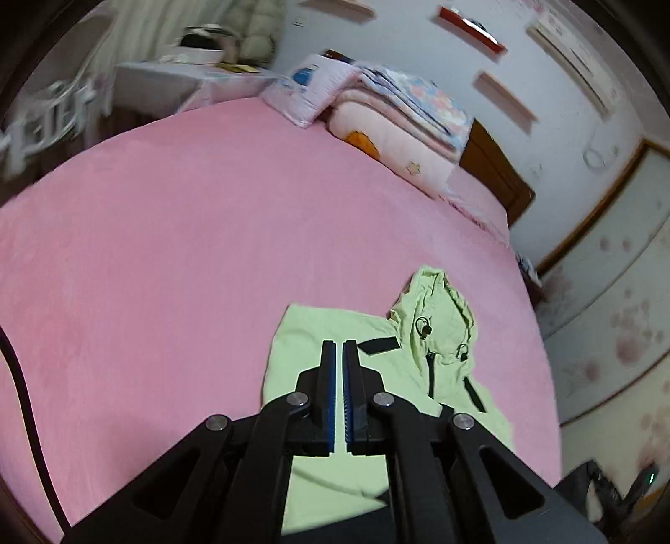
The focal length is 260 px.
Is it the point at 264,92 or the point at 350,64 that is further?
the point at 264,92

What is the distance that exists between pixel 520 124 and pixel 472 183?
661mm

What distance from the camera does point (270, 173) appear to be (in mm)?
596

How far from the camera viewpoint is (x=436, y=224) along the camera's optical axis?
93.7 cm

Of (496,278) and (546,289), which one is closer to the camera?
(496,278)

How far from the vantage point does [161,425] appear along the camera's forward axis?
7.73 inches

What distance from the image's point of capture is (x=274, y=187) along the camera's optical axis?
563mm

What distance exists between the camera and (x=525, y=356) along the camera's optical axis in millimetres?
677

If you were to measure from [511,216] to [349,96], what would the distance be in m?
1.36

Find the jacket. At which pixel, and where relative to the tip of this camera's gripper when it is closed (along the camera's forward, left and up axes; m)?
(403, 374), offset (0.257, -0.111, -0.111)

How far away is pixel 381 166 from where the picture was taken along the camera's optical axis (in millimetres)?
1049

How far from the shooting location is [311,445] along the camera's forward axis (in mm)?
63

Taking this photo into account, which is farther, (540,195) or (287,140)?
(540,195)

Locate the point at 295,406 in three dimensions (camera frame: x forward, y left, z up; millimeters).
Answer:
(72, 12, -37)

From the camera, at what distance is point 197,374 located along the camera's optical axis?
25.4cm

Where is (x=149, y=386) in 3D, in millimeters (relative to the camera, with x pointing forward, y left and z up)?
(215, 203, -112)

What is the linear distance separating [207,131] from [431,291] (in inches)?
29.75

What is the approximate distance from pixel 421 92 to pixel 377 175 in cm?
49.9
